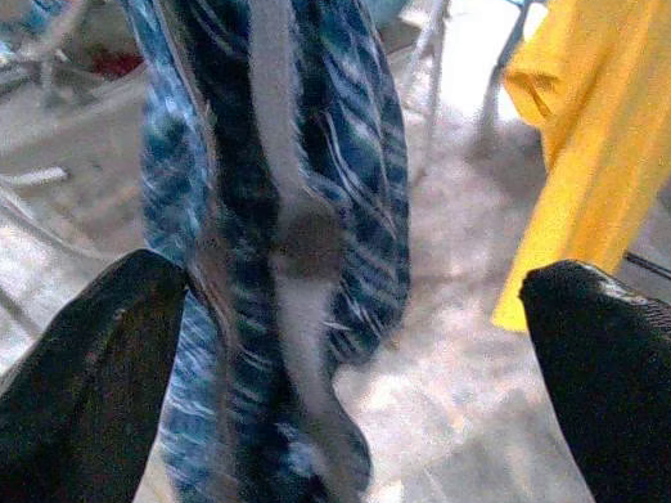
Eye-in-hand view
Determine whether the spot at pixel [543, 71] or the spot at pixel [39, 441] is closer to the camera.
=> spot at pixel [39, 441]
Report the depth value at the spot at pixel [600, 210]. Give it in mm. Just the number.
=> 737
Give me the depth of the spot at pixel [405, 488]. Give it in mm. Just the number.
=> 786
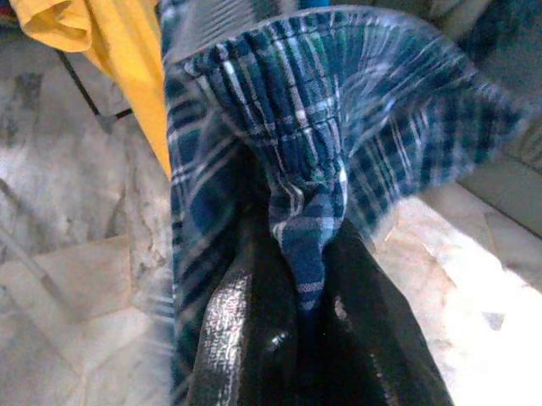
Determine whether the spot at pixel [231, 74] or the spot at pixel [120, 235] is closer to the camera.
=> spot at pixel [231, 74]
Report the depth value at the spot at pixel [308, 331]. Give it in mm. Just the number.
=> 63
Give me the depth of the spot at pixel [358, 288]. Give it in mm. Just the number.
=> 59
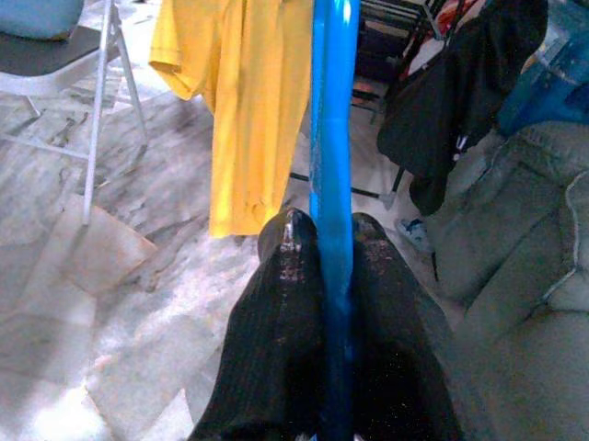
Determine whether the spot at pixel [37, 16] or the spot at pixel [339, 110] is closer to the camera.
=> spot at pixel [339, 110]
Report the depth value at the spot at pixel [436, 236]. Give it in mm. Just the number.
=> 1009
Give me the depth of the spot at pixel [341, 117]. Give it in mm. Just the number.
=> 68
